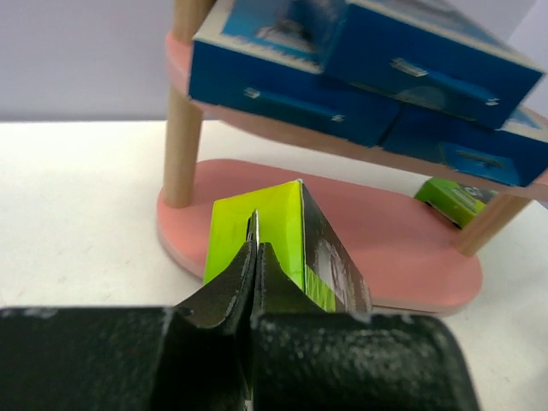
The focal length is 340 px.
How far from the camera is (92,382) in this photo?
0.029 meters

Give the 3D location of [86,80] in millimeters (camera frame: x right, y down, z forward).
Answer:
(-236, -164, 425)

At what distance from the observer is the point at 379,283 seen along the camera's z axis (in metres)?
0.351

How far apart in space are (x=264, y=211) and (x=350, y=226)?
0.828 feet

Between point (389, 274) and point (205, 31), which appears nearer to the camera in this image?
point (205, 31)

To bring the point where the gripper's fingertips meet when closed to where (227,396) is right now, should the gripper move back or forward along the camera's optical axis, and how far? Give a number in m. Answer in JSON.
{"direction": "back", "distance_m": 0.083}

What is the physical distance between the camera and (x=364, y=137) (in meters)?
0.197

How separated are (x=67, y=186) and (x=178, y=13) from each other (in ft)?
0.788

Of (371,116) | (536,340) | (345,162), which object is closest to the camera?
(371,116)

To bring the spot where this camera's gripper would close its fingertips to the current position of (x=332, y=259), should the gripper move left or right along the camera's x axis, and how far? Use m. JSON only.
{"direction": "right", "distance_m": 0.039}

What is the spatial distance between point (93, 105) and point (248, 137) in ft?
0.724

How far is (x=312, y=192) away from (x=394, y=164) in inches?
8.30

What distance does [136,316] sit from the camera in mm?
33

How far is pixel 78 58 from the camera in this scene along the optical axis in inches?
15.82

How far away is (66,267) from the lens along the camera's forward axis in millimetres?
302

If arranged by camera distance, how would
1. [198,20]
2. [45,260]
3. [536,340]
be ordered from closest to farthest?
[198,20]
[45,260]
[536,340]

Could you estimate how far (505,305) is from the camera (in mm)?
420

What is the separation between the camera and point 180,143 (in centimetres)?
29.2

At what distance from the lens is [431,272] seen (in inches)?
15.09

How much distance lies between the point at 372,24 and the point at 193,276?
0.265 m

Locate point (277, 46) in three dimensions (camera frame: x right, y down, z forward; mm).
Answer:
(3, -90, 185)

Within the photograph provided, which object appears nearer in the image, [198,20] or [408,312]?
[198,20]

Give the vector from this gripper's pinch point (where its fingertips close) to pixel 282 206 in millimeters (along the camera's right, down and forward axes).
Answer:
(10, -18, 14)

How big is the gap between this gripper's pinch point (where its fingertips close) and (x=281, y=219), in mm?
18

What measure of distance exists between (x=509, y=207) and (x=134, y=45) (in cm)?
48.2

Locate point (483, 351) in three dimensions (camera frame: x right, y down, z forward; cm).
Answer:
(23.0, 15.5, 36.2)

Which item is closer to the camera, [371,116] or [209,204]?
[371,116]
